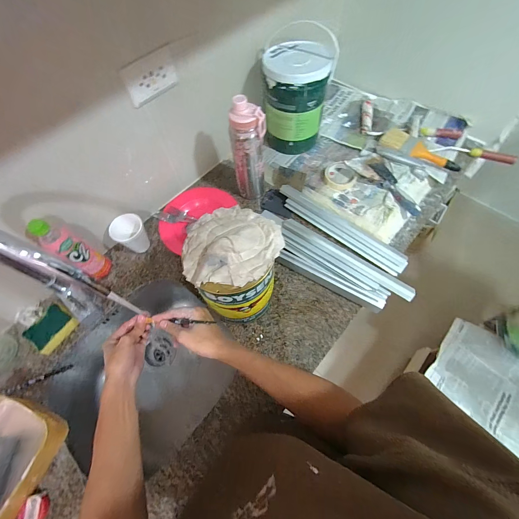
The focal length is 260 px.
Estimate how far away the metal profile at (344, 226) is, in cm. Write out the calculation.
Opposite edges: (280, 192), (404, 269)
True size ≈ 37.9 cm
Apparent size = sqrt((404 - 280)^2 + (269 - 192)^2) = 146 px
Distance = focal length * true size / apparent size = 260 * 37.9 / 146 = 67.5 cm
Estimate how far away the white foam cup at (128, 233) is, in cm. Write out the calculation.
Opposite edges: (107, 234), (147, 234)
True size ≈ 10.1 cm
Apparent size = 147 - 107 = 40 px
Distance = focal length * true size / apparent size = 260 * 10.1 / 40 = 65.7 cm
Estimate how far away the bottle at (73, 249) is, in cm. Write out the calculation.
Opposite edges: (27, 224), (110, 271)
True size ≈ 21.2 cm
Apparent size = sqrt((110 - 27)^2 + (271 - 224)^2) = 95 px
Distance = focal length * true size / apparent size = 260 * 21.2 / 95 = 58.0 cm
